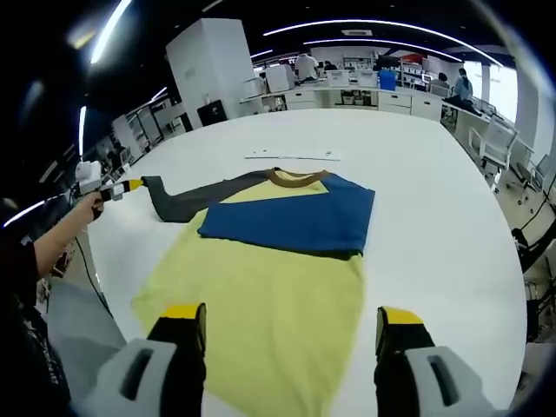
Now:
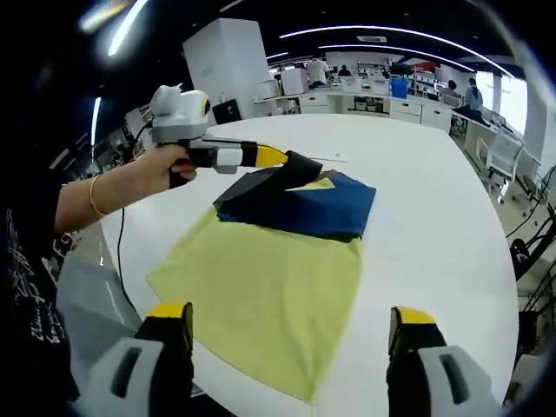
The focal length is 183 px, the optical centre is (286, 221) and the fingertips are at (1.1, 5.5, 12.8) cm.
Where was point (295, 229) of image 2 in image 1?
[288, 246]
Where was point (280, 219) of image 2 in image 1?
[269, 233]
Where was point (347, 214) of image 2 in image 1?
[344, 224]
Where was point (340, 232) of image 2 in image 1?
[338, 248]
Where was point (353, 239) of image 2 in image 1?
[352, 256]
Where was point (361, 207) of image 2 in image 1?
[360, 214]
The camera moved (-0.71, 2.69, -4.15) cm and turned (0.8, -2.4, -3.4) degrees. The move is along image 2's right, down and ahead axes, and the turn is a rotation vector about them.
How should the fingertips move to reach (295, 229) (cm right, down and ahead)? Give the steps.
In image 1: (288, 246)
Lens distortion: small
Corrected for the turn = (288, 246) rotated by (-0.8, 2.4, 3.4) degrees = (294, 249)
Parallax in y = 249 − 229 = 20 px
Pixels from centre = 249 − 221 = 28 px
Depth = (focal length × move down − pixels from centre × move ahead) / parallax = (183 × 2.69 − 28 × (-4.15)) / 20 = (492.27 − (-116.2)) / 20 = 608.47 / 20 = 30.4 cm
Right of the camera = (x − centre x) × depth / focal length = (295 − 286) × 30.4 / 183 = 1.5 cm
Down from the camera = (y − centre y) × depth / focal length = (229 − 221) × 30.4 / 183 = 1.3 cm
From the fingertips = (right, down, depth) − fingertips = (1.5, 1.3, 30.4) − (1.1, 5.5, 12.8) = (0.4, -4.2, 17.6) cm
Between the fingers? no
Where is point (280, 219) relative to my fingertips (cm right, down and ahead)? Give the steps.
In image 1: (269, 233)
Lens distortion: small
Corrected for the turn = (269, 233) rotated by (-0.8, 2.4, 3.4) degrees = (276, 235)
Parallax in y = 235 − 219 = 16 px
Pixels from centre = 235 − 221 = 14 px
Depth = (focal length × move down − pixels from centre × move ahead) / parallax = (183 × 2.69 − 14 × (-4.15)) / 16 = (492.27 − (-58.1)) / 16 = 550.37 / 16 = 34.4 cm
Right of the camera ≈ -1.3 cm
Down from the camera ≈ -0.5 cm
From the fingertips = (right, down, depth) − fingertips = (-1.3, -0.5, 34.4) − (1.1, 5.5, 12.8) = (-2.4, -6.0, 21.6) cm
Between the fingers? no
